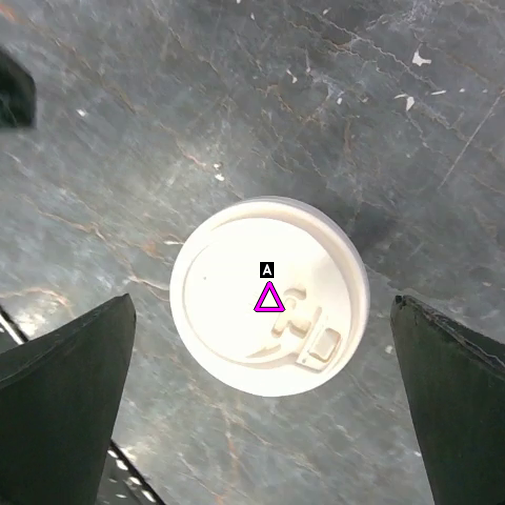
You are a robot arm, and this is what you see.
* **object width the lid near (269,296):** 9.0 cm
